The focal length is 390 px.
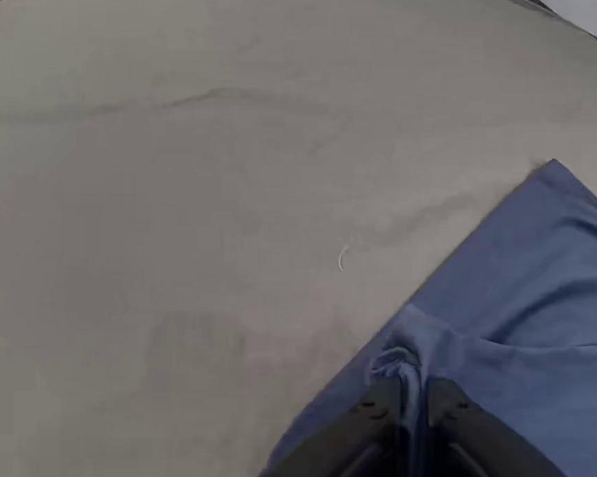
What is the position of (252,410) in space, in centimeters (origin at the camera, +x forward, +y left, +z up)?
(20.5, 2.9, -9.2)

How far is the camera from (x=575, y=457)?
0.620 ft

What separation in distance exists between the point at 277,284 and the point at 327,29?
361 mm

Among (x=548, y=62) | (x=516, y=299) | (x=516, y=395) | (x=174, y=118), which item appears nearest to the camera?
(x=516, y=395)

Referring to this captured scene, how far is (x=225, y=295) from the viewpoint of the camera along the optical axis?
0.242 m

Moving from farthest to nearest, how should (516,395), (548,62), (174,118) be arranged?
1. (548,62)
2. (174,118)
3. (516,395)

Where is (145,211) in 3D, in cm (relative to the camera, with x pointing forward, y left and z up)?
(26.7, 10.8, 1.7)

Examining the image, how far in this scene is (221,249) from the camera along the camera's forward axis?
0.852 feet

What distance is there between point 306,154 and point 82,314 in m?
0.206

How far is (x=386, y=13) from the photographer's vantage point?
526 mm

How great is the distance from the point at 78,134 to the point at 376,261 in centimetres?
26.3

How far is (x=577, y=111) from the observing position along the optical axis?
478mm

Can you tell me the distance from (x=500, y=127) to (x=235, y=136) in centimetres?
29.8

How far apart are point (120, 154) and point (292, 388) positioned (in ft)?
0.704

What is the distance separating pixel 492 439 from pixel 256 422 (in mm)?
158

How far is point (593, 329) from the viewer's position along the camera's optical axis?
0.817ft

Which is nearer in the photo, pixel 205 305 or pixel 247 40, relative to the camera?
pixel 205 305

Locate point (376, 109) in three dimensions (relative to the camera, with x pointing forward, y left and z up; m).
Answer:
(0.374, -0.074, 0.129)

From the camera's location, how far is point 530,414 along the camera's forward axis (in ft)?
0.674

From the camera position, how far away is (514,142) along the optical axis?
0.388m

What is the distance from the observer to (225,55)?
388mm

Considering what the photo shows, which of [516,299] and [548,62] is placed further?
[548,62]

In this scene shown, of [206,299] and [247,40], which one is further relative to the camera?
[247,40]
